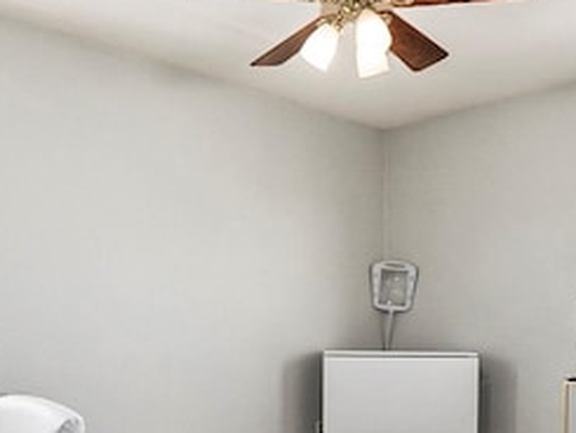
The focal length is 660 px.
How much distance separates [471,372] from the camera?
157 inches

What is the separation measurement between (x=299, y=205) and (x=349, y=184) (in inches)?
21.5

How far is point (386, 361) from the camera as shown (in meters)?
4.07

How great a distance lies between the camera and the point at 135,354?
3.43 metres

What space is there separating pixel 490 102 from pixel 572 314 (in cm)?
147

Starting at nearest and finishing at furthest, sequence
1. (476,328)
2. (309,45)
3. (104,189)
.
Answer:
(309,45) < (104,189) < (476,328)

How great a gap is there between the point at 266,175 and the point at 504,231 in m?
1.58

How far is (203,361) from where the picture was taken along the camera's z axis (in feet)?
12.3

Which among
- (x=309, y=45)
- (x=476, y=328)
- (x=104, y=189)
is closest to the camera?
(x=309, y=45)

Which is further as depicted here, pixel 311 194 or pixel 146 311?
pixel 311 194

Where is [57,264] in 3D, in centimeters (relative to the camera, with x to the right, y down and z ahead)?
(-113, 25, 321)

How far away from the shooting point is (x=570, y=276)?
155 inches

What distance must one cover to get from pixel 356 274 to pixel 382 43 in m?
2.67

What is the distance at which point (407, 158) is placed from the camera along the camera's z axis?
4.94 meters

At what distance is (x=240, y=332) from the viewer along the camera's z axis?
3.97m

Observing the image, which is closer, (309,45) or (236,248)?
(309,45)

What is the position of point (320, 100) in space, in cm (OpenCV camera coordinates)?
(21, -72, 443)

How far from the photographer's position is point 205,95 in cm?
397

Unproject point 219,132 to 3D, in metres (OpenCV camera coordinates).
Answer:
(-0.41, -0.46, 4.02)

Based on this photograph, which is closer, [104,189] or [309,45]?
[309,45]

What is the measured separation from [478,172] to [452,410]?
62.3 inches

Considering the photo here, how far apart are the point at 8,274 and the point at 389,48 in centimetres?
195

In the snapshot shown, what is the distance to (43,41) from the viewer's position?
130 inches
